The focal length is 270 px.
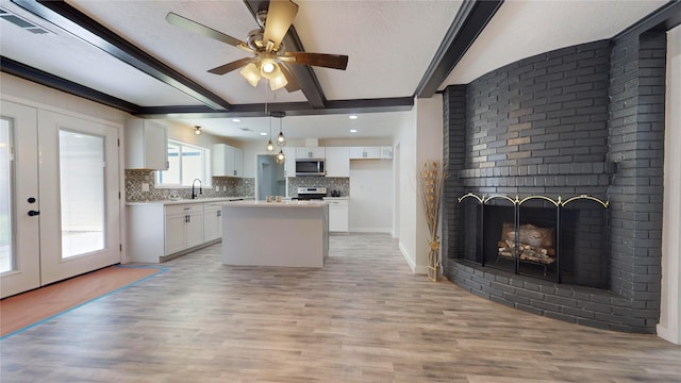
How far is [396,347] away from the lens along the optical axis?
6.53 ft

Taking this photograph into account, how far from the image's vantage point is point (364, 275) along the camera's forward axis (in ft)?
11.8

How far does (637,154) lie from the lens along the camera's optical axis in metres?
2.10

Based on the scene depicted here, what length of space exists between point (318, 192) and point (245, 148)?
2.38m

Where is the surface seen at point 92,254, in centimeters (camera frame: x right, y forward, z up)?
(-348, 371, -89)

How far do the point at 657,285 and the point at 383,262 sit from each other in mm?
2795

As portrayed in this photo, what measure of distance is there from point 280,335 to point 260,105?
10.7 feet

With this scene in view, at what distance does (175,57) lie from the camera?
2.66m

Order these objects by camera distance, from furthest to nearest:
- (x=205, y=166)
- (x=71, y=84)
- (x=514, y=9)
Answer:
(x=205, y=166) > (x=71, y=84) > (x=514, y=9)

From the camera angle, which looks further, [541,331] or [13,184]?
[13,184]

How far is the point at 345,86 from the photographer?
3.38 meters

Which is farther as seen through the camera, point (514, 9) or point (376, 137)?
point (376, 137)

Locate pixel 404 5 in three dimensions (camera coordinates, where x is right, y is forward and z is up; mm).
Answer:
(453, 1866, 1306)

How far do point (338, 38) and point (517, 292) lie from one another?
9.55 ft

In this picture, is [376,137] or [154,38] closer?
[154,38]

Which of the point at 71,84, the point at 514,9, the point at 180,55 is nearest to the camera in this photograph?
the point at 514,9

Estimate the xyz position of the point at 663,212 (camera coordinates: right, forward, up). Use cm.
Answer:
(252, 207, -16)

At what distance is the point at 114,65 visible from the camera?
280cm

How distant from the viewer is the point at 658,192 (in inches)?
81.7

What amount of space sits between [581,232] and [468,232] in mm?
1062

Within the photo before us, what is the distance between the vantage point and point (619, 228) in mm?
2238

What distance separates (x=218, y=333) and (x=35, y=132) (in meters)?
3.21

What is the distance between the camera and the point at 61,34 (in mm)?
2230
